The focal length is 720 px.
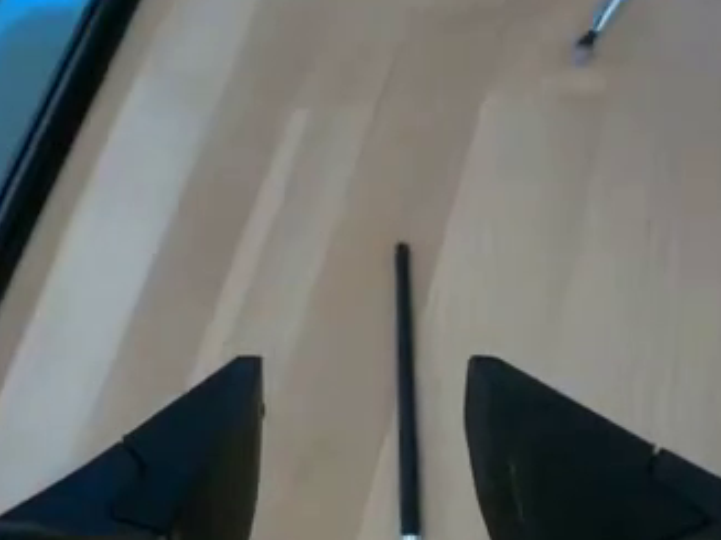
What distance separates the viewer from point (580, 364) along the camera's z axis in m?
0.24

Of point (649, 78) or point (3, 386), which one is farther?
point (3, 386)

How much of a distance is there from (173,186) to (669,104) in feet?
0.74

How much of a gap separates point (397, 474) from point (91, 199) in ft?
0.77

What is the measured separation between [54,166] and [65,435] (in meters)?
0.17

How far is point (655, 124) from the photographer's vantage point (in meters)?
0.26

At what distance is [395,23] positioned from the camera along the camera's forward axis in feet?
1.11

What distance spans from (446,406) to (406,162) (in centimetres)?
10.6

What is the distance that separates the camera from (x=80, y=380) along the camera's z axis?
0.33 m

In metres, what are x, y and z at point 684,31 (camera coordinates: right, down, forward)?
(0.118, -0.087, 0.272)

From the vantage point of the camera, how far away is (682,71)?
0.27m

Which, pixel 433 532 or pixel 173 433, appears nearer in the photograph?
pixel 173 433

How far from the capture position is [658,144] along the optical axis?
258 mm

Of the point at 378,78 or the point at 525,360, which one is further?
the point at 378,78

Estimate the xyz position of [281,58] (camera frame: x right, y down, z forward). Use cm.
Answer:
(-4.1, -10.8, 36.2)

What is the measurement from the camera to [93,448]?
307 mm

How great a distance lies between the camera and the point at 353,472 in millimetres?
253
